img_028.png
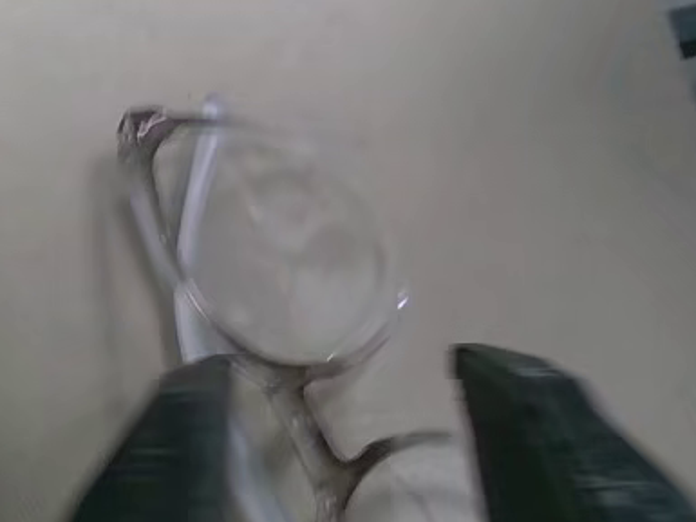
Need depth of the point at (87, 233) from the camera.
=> It's about 13.5cm away.
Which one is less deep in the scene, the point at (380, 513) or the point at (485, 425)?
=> I'd say the point at (485, 425).
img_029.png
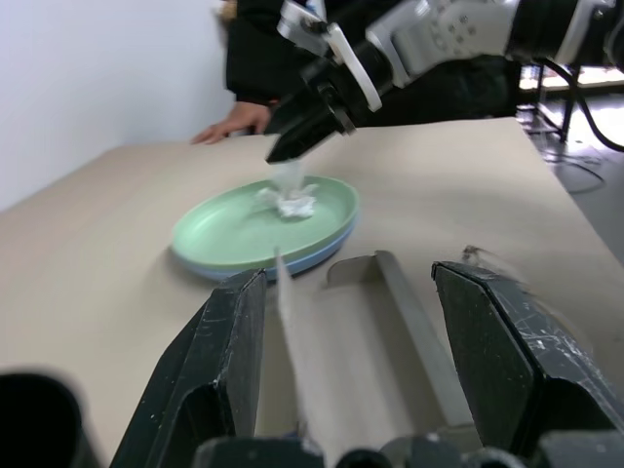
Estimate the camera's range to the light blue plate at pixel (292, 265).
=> 31.5cm.
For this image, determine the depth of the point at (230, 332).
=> I'd say 6.9cm.
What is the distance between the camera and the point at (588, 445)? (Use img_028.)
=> Looks like 7.5cm.
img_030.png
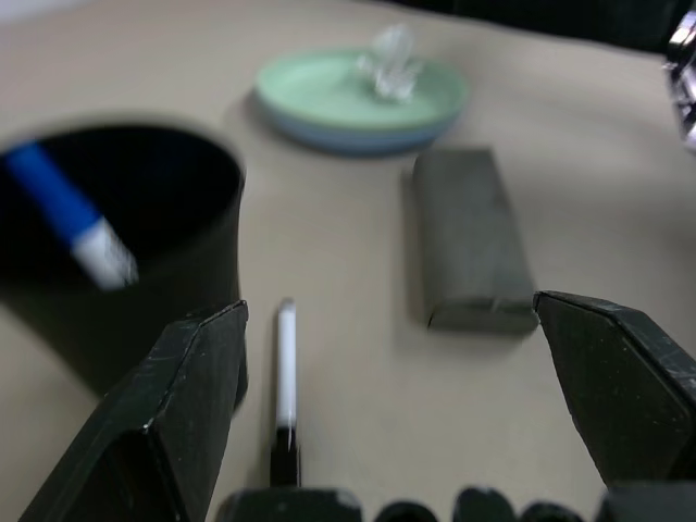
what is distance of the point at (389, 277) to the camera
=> Roughly 25.6cm.
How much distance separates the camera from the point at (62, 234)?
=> Approximately 13.6cm.
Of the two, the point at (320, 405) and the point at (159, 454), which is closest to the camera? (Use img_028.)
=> The closer one is the point at (159, 454).
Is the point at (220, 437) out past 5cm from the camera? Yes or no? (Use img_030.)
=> Yes.
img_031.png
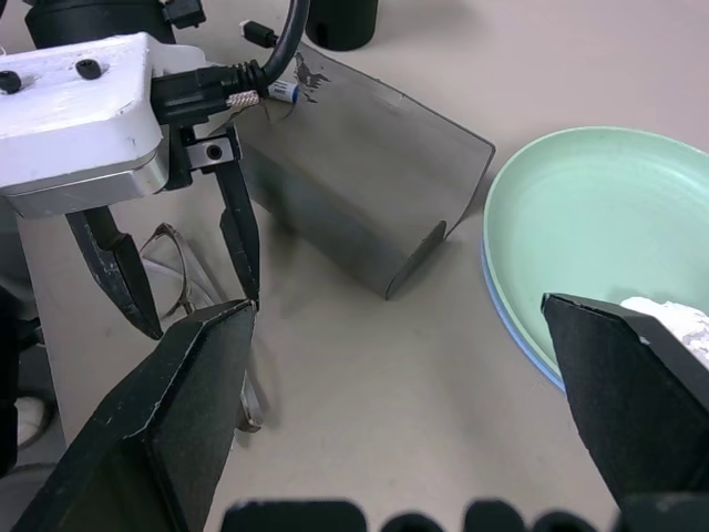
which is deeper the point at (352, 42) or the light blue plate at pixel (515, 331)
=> The point at (352, 42) is deeper.
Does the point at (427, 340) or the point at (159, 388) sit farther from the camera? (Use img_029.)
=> The point at (427, 340) is further.
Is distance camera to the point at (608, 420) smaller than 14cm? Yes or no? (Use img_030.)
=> Yes.
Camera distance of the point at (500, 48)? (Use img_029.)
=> The point at (500, 48) sits about 30.4cm away.
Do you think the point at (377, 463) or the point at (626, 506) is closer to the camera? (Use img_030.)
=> Going with the point at (626, 506).
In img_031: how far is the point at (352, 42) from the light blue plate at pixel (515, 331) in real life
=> The distance is about 24.3cm.
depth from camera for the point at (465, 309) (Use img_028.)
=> Somewhere near 14.1cm.
